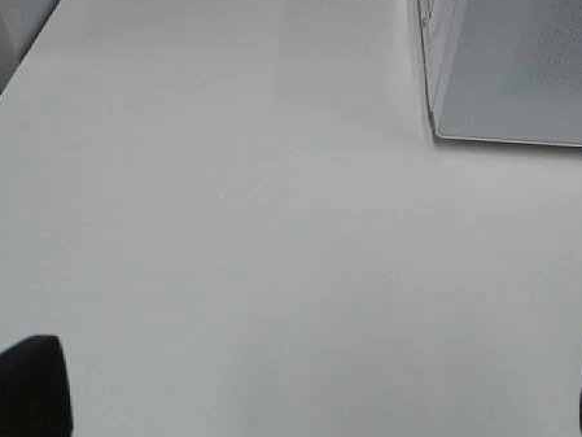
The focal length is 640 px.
Of the white table at (240, 188) and the point at (319, 419), the shallower in depth is the point at (319, 419).
Of the point at (421, 56) and the point at (169, 261), the shallower in depth is the point at (169, 261).
Of the point at (83, 61) and the point at (504, 383), the shallower in depth is the point at (504, 383).
The point at (38, 129) is at a depth of 0.511 metres.
